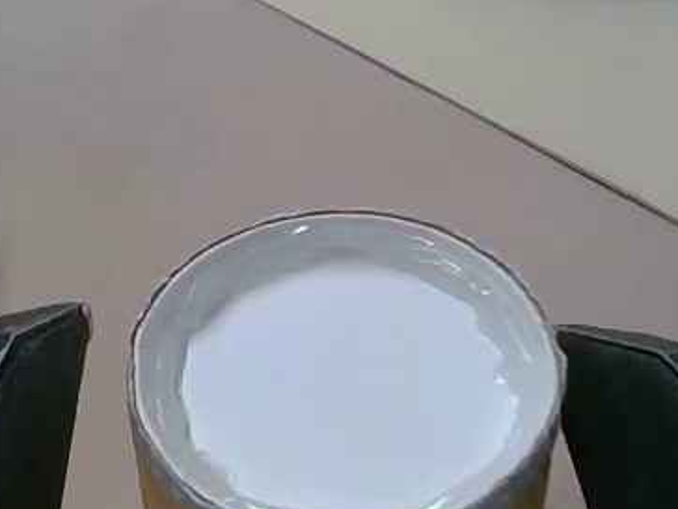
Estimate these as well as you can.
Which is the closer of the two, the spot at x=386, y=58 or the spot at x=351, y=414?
spot at x=351, y=414
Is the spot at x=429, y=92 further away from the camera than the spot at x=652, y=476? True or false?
True
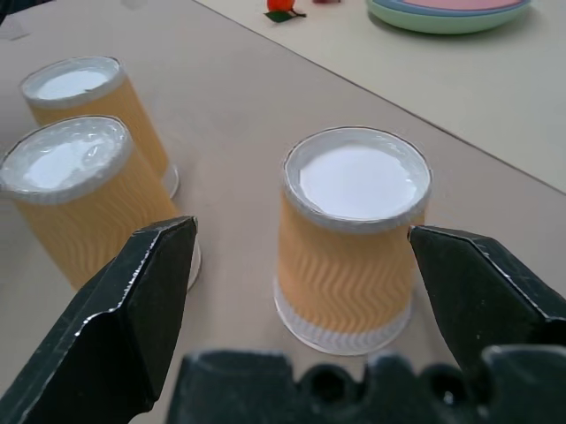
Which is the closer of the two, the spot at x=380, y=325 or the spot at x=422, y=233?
spot at x=422, y=233
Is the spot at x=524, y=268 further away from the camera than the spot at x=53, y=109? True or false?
False
